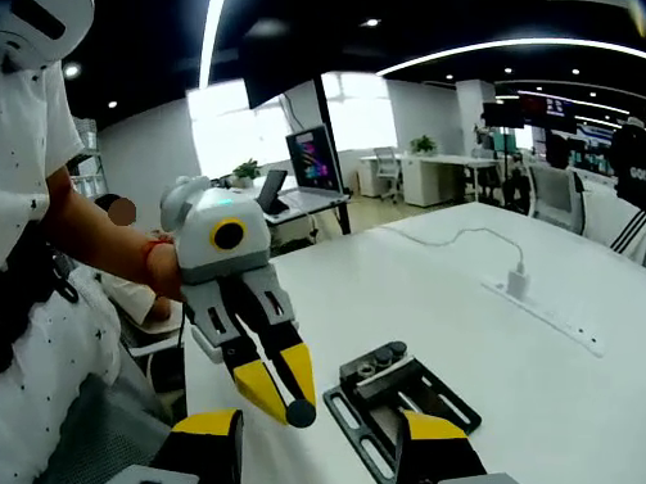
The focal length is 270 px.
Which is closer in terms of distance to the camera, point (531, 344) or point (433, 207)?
point (531, 344)

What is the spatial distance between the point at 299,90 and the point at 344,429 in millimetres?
4770

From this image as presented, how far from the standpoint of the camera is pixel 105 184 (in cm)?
233.2

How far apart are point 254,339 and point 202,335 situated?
0.28 meters

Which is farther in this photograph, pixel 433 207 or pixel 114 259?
pixel 433 207

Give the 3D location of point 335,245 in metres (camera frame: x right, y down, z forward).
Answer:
(0.037, 0.011, 0.785)

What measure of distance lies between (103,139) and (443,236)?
16.326ft

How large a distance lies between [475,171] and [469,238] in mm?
2975

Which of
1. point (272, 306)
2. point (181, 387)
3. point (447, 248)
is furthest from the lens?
point (181, 387)

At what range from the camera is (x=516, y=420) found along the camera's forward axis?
202 millimetres

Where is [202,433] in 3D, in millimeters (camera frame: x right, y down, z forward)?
(-40, 62, 67)

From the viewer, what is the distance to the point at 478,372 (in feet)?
0.94

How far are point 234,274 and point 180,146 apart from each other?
4.42m

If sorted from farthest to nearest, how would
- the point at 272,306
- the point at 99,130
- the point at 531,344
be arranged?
the point at 99,130, the point at 531,344, the point at 272,306

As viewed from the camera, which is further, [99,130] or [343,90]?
[343,90]

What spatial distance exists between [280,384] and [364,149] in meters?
4.90

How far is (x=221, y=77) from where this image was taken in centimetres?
365.9

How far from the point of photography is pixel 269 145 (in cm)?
422.3

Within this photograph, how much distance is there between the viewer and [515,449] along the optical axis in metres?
0.17

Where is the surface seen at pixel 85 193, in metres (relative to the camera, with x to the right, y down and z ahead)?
(-2.175, -0.567, 1.793)

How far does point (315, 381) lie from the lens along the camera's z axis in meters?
0.33

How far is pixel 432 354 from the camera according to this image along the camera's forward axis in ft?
1.11

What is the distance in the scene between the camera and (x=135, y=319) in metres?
0.77
